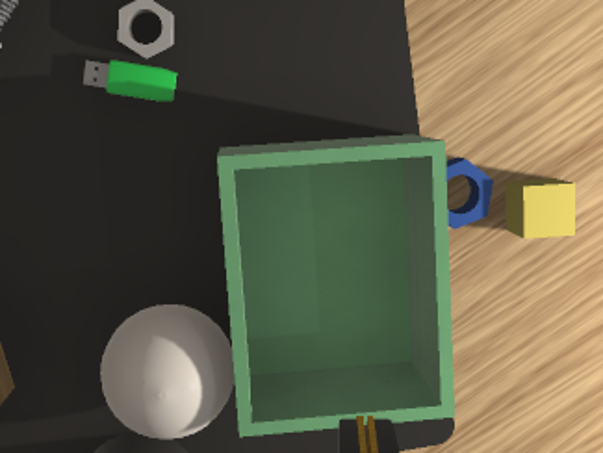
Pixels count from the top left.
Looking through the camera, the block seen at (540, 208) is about 39.9 cm away.
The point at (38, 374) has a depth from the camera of 41.9 cm.
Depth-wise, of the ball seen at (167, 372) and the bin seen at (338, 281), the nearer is the ball.
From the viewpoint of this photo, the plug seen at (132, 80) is 39.0 cm away.
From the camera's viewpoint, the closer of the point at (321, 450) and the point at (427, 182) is the point at (427, 182).
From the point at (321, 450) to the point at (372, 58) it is 21.7 cm.
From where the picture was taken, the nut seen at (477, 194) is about 40.9 cm away.
